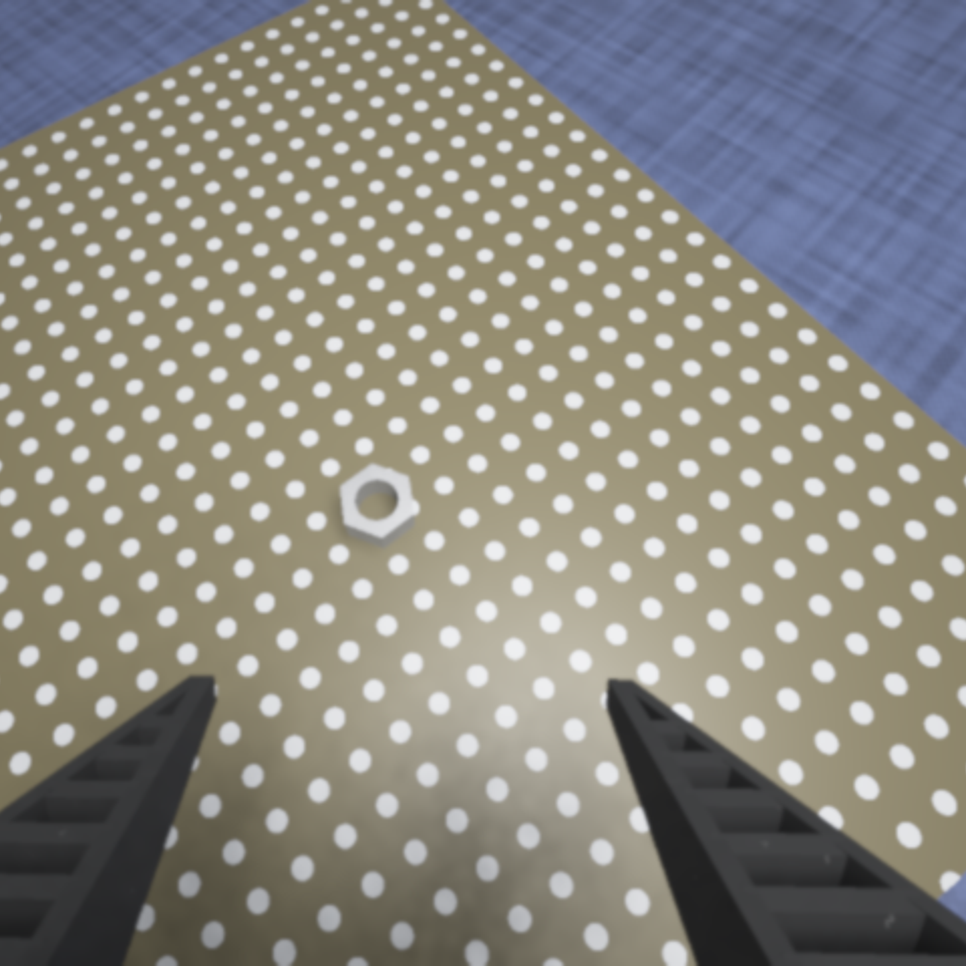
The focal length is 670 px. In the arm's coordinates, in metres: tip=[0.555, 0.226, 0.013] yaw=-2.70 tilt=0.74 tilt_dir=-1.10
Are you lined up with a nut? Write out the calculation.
Nut: at (369, 488)
Going straight down, the gripper lands at: (417, 717)
Gap right in the picture ≈ -0.013 m
Gap up in the picture ≈ 0.061 m
Picture right, in the arm's axes = (cos(yaw), sin(yaw)) = (cos(-2.70), sin(-2.70)) = (-0.904, -0.427)
Picture up, in the arm's axes = (-sin(yaw), cos(yaw)) = (0.427, -0.904)
Move = gap right * picture right + gap up * picture up = -0.013 * (-0.904, -0.427) + 0.061 * (0.427, -0.904) = (0.038, -0.050) m
Target = tip + move = (0.555, 0.226) + (0.038, -0.050) = (0.593, 0.176) m
Length of the move = sqrt(0.038^2 + (-0.050)^2) = 0.063 m
Lined up (within 0.02 m)? 0.063 >= 0.02, so no
